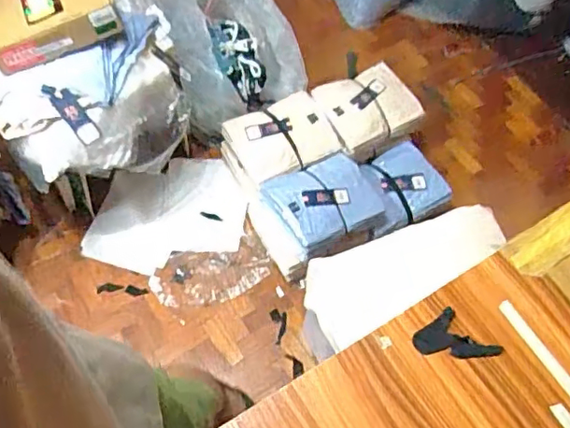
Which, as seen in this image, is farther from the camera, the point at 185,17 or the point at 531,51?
the point at 531,51

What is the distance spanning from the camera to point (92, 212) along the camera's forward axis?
145.4 cm

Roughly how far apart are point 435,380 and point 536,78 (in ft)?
5.410

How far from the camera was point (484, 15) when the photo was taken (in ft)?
5.770

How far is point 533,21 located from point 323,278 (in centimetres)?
120.8

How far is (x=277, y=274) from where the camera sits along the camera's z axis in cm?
142.1

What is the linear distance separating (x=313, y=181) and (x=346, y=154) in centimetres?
12.5

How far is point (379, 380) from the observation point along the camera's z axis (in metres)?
0.494

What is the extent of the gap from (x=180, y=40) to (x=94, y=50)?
0.293m

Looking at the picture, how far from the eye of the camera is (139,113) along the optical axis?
3.969ft

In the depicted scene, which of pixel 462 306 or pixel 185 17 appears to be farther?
pixel 185 17

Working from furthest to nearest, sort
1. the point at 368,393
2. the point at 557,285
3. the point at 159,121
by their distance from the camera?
the point at 159,121 → the point at 557,285 → the point at 368,393

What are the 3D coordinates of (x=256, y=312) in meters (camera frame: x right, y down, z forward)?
(-0.071, 0.247, 1.389)

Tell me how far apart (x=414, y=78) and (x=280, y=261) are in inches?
31.73

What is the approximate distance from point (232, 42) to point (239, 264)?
23.89 inches

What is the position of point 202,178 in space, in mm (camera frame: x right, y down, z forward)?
(-232, -101, 1555)

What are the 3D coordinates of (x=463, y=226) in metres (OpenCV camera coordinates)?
(0.347, 0.025, 1.083)

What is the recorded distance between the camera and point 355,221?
1342 millimetres

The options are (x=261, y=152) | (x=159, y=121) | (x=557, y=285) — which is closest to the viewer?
(x=557, y=285)

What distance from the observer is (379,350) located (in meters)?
0.502

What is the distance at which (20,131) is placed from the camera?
1.130 metres

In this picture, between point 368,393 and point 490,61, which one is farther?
point 490,61

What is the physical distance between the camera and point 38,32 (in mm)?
1143
